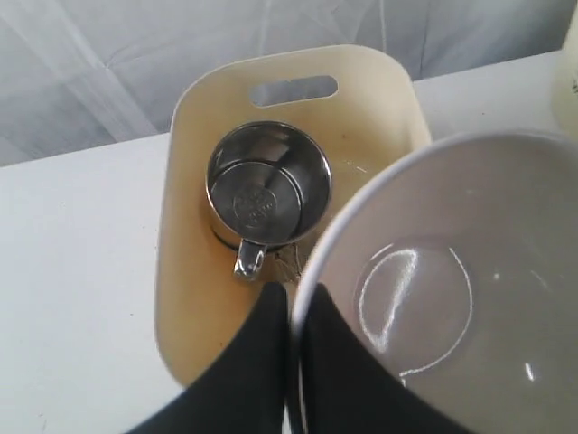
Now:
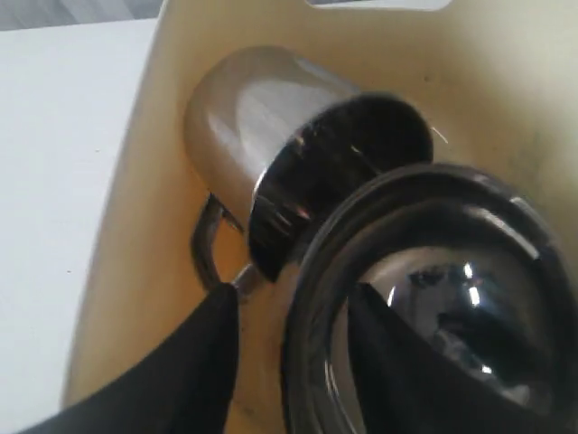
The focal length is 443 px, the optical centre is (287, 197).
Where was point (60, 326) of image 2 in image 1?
[124, 354]
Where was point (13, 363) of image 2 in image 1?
[93, 385]
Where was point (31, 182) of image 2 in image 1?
[95, 255]
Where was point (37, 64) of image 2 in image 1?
[93, 172]
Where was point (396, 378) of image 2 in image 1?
on the gripper
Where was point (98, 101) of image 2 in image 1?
[139, 192]
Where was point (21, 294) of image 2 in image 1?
[94, 335]
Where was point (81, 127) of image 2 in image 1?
[129, 212]
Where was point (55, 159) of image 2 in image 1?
[112, 237]
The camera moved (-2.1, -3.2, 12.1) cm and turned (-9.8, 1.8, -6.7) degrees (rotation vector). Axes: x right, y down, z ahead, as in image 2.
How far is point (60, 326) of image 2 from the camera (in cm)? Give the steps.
Same point in image 1: (124, 354)
Lens distortion: small
Corrected for the turn = (124, 354) rotated by (9.8, -1.8, 6.7) degrees = (103, 254)
Parallax in y = 254 - 326 = -72 px
Pixels from centre = 254 - 197 = 57 px
Depth = (focal length * move down - pixels from centre * move ahead) / parallax = (443 * (-3.2) - 57 * 12.1) / (-72) = (-1417.6 - 689.7) / (-72) = -2107.3 / (-72) = 29.3 cm
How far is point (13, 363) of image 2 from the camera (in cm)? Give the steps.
Same point in image 1: (93, 385)
Lens distortion: small
Corrected for the turn = (93, 385) rotated by (9.8, -1.8, 6.7) degrees = (71, 280)
Parallax in y = 280 - 363 = -83 px
Pixels from centre = 280 - 197 = 83 px
Depth = (focal length * move down - pixels from centre * move ahead) / parallax = (443 * (-3.2) - 83 * 12.1) / (-83) = (-1417.6 - 1004.3) / (-83) = -2421.9 / (-83) = 29.2 cm
